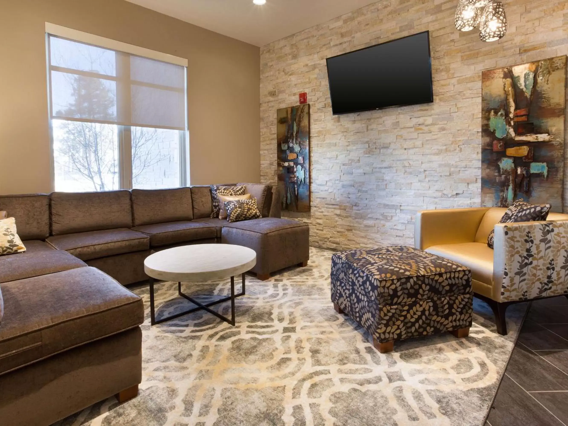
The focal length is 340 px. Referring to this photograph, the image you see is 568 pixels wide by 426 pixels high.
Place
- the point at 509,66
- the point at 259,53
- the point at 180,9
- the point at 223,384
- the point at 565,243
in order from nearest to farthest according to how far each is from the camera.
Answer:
the point at 223,384 → the point at 565,243 → the point at 509,66 → the point at 180,9 → the point at 259,53

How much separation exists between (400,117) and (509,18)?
1.19 metres

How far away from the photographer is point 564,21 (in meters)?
2.69

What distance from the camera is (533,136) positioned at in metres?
2.84

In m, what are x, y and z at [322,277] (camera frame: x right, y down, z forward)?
(0.37, 0.62, 3.27)

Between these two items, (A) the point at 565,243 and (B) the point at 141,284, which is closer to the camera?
(A) the point at 565,243

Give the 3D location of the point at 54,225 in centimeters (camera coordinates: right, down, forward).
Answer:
(-201, 11, 297)

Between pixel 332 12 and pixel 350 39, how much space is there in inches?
14.6

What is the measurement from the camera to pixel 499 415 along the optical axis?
1445mm

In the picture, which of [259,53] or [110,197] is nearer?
[110,197]

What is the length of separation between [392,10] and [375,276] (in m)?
3.11

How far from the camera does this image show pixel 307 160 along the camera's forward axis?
180 inches

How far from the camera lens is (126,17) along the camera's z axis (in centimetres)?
372

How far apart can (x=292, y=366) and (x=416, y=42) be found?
10.6 ft

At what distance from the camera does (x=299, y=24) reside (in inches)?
171

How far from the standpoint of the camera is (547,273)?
209 centimetres

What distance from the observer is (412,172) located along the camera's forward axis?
11.9ft

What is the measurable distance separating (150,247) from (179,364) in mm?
1526

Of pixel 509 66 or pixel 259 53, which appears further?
pixel 259 53

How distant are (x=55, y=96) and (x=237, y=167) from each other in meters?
2.34

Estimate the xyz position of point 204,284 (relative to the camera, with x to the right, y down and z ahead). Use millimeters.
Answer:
(-721, 647, 3073)

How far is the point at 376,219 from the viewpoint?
3.97 meters

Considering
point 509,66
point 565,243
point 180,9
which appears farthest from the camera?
point 180,9
